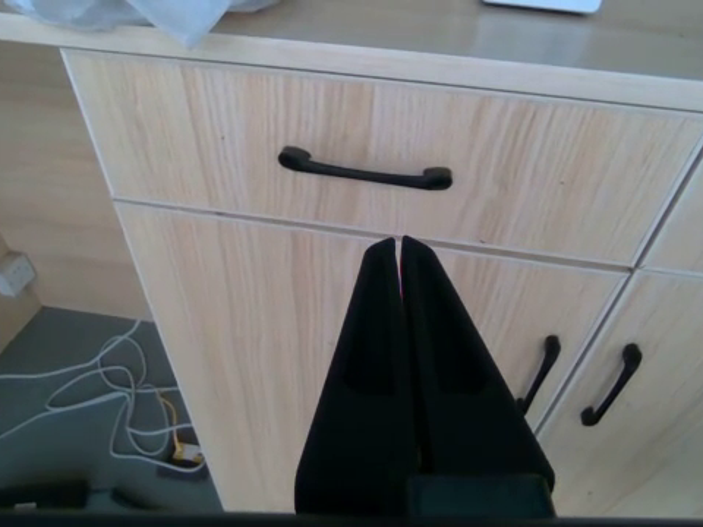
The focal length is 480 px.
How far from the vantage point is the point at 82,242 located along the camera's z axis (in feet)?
3.836

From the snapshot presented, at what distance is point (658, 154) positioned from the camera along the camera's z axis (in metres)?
0.297

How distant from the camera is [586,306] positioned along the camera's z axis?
39.0 cm

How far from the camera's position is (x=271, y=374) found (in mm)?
538

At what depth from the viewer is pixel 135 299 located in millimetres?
1280

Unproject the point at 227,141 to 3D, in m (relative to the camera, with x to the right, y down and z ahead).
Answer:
(-0.087, -0.086, 0.345)

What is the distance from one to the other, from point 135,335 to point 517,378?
1099 mm

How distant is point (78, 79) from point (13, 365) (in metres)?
1.168

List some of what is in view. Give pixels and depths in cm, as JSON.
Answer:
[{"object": "drawer handle", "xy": [365, 172], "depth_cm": 32.9}]

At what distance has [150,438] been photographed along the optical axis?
1.098 metres

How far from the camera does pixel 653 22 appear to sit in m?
0.337

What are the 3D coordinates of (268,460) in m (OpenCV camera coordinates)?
(-0.117, 0.282, 0.690)

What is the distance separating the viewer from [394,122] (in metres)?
0.313

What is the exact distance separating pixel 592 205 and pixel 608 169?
0.029 m

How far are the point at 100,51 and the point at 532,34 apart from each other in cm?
28.4

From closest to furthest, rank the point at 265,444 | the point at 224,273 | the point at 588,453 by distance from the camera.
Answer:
1. the point at 224,273
2. the point at 588,453
3. the point at 265,444

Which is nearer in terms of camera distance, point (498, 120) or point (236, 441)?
point (498, 120)

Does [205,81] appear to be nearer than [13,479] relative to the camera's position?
Yes
